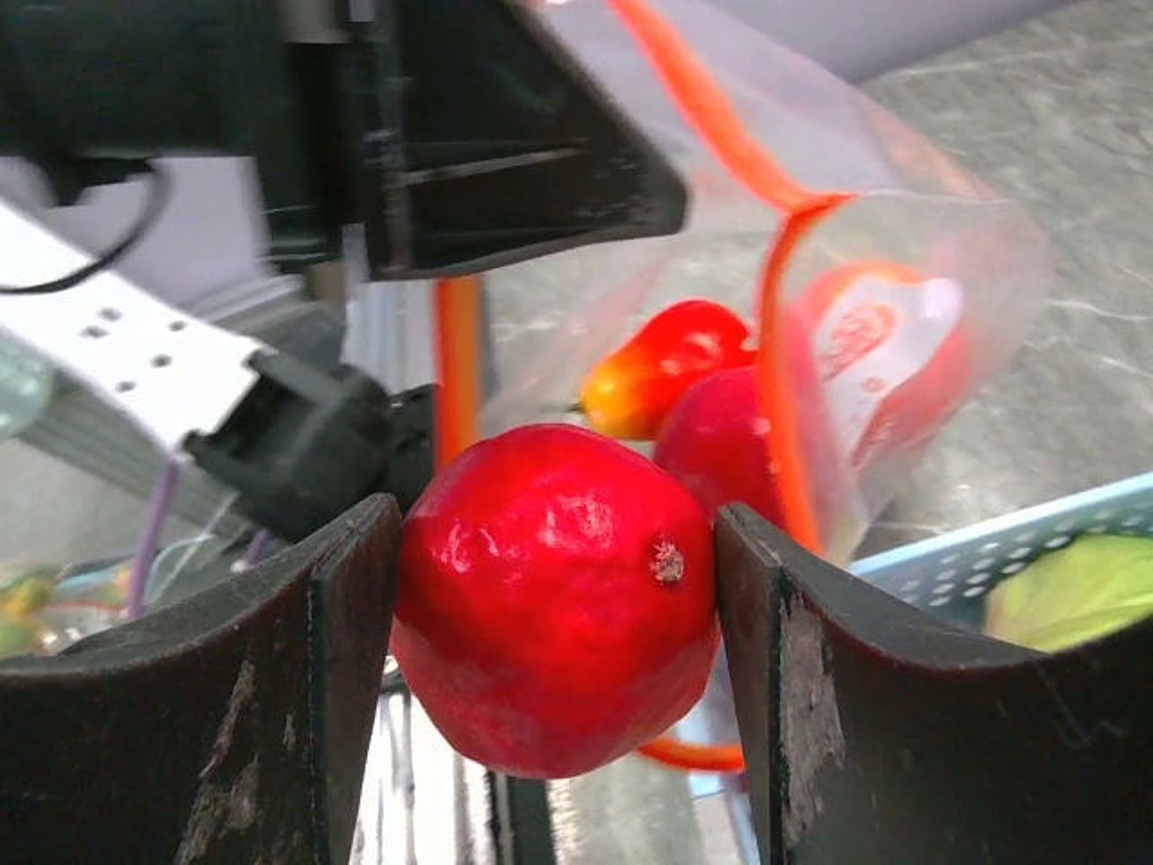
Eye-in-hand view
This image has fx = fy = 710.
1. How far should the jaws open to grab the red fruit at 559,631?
Approximately 2.4 inches.
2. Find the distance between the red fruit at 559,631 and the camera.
Approximately 4.9 inches.
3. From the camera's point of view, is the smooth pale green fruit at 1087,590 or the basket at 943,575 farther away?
The basket.
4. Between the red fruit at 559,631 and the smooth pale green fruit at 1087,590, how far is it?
Approximately 8.4 inches.
